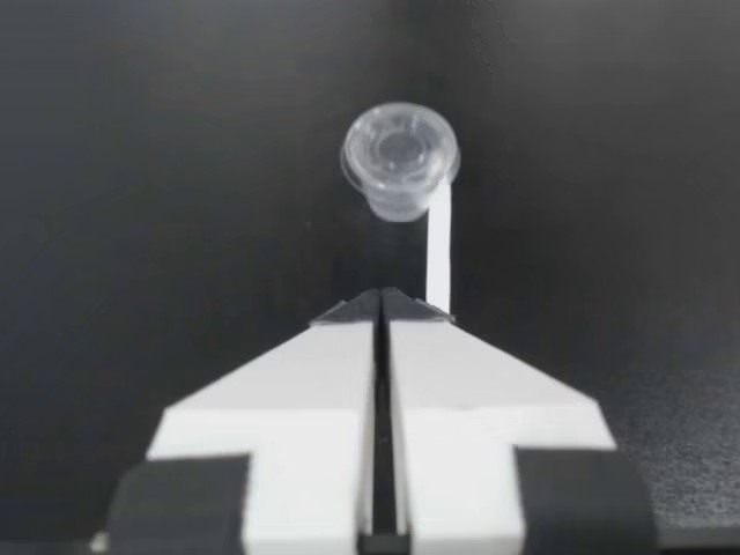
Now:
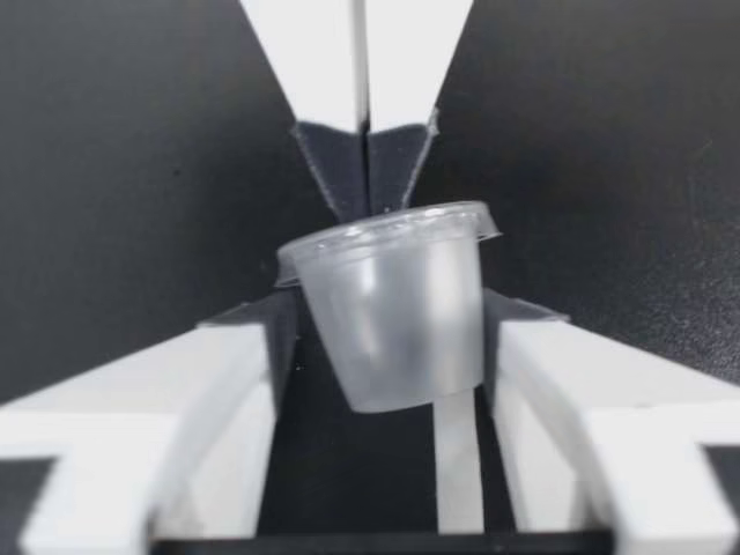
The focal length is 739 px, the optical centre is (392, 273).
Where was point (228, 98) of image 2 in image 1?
[326, 88]
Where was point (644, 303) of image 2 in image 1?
[541, 203]
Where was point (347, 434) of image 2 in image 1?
[382, 251]
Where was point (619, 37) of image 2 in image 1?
[545, 72]
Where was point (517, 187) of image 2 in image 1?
[481, 144]
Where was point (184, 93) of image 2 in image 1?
[301, 83]
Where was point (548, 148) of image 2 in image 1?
[499, 125]
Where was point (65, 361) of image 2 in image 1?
[236, 209]
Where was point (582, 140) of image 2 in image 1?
[518, 123]
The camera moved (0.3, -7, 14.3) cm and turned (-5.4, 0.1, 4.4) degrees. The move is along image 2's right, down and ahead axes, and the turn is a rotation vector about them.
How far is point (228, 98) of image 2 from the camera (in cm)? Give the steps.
Same point in image 1: (326, 88)
Lens distortion: small
Corrected for the turn = (326, 88) rotated by (5.4, -0.1, -4.4) degrees = (306, 18)
Parallax in y = 18 - 98 = -80 px
Pixels from centre = 18 - 273 = -255 px
Depth = (focal length × move down - pixels from centre × move ahead) / parallax = (739 × (-7) - (-255) × 14.3) / (-80) = (-5173 - (-3646.5)) / (-80) = -1526.5 / (-80) = 19.1 cm
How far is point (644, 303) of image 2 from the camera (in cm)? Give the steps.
Same point in image 1: (541, 203)
Lens distortion: small
Corrected for the turn = (541, 203) rotated by (5.4, -0.1, -4.4) degrees = (533, 121)
Parallax in y = 121 - 303 = -182 px
Pixels from centre = 121 - 273 = -152 px
Depth = (focal length × move down - pixels from centre × move ahead) / parallax = (739 × (-7) - (-152) × 14.3) / (-182) = (-5173 - (-2173.6)) / (-182) = -2999.4 / (-182) = 16.5 cm
